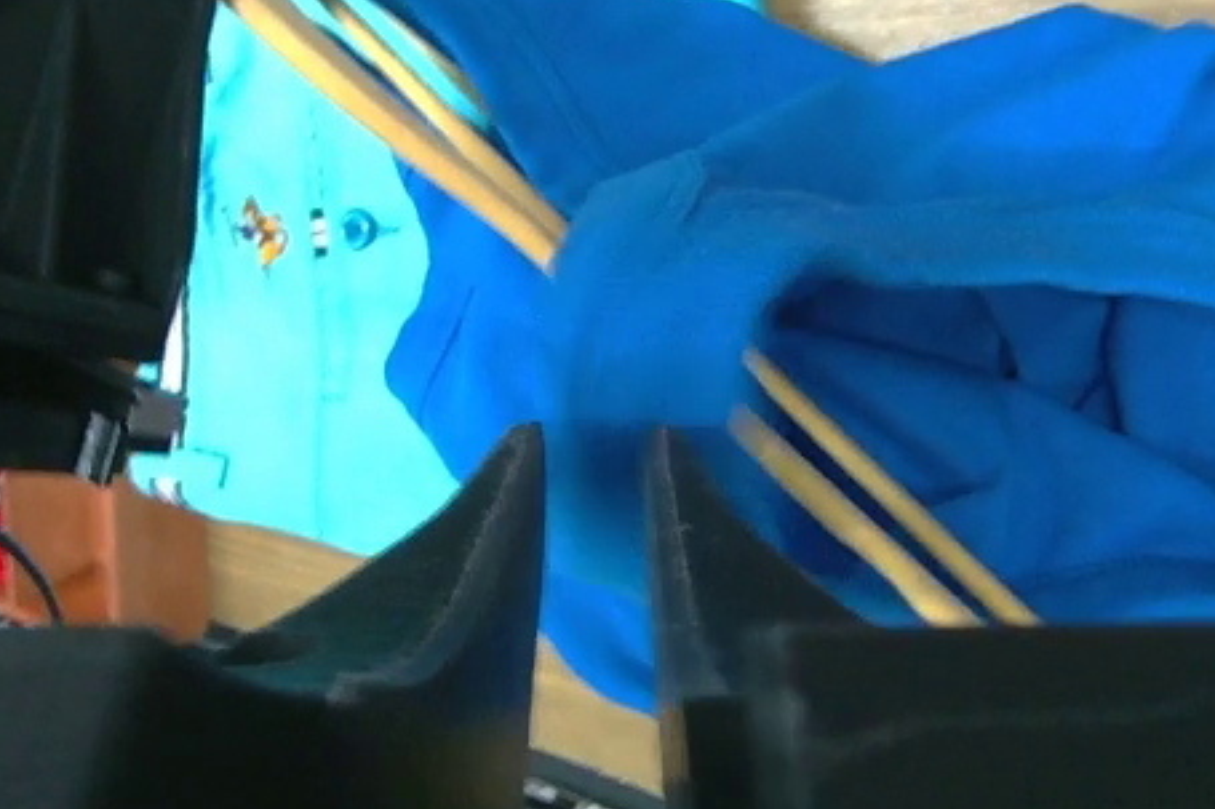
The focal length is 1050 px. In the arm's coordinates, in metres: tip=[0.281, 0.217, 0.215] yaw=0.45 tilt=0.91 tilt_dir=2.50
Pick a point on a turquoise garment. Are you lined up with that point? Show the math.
Turquoise garment: pixel (284, 332)
Where the gripper would land if lowered vertically: (611, 445)
Offset right in the picture: about -0.258 m
Offset up in the picture: about -0.012 m, after correcting for the viewing angle (in raw pixels, the point is above the landing spot)
Picture right, in the arm's axes = (cos(yaw), sin(yaw)) = (cos(0.45), sin(0.45)) = (0.900, 0.435)
Picture up, in the arm's axes = (-sin(yaw), cos(yaw)) = (-0.435, 0.900)
Move = offset right * picture right + offset up * picture up = -0.258 * (0.900, 0.435) + (-0.012) * (-0.435, 0.900) = (-0.227, -0.123) m
New position = tip + move = (0.281, 0.217) + (-0.227, -0.123) = (0.054, 0.094) m
Length of the move = sqrt((-0.227)^2 + (-0.123)^2) = 0.258 m
Lined up (within 0.02 m)? 0.258 >= 0.02, so no
